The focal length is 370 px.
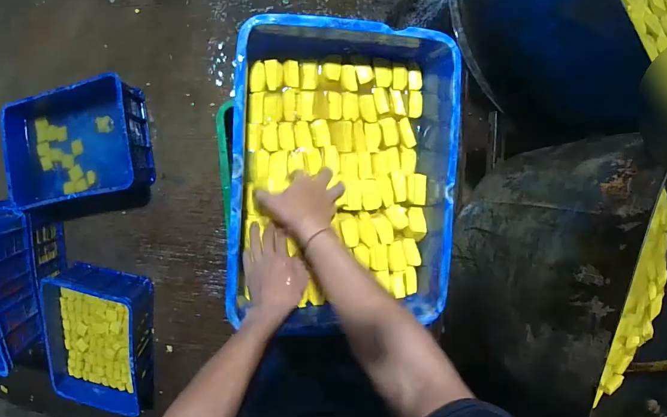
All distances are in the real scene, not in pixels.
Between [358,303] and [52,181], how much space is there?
4.011ft

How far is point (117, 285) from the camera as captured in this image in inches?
44.18

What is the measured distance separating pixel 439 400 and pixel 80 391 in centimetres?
137.0

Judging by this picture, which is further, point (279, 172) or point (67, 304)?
point (67, 304)

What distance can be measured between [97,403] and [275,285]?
109.7cm

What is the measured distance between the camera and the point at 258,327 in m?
0.46

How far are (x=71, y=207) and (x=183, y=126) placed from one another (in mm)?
549

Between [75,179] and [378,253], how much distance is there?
3.517ft

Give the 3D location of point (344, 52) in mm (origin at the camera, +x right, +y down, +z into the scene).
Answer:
(21, -273, 608)

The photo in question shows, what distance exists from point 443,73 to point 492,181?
0.27 meters

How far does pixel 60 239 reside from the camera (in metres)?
1.12

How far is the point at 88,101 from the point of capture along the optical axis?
1025 millimetres

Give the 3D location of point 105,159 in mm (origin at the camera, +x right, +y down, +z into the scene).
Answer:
(-768, -149, 1069)

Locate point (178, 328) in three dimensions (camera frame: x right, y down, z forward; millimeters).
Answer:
(-586, 475, 1290)

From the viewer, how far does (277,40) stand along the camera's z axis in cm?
57.3

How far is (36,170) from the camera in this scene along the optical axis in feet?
3.25

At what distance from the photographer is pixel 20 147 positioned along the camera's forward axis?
3.082ft

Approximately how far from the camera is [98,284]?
42.02 inches

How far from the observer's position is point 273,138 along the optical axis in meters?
0.62
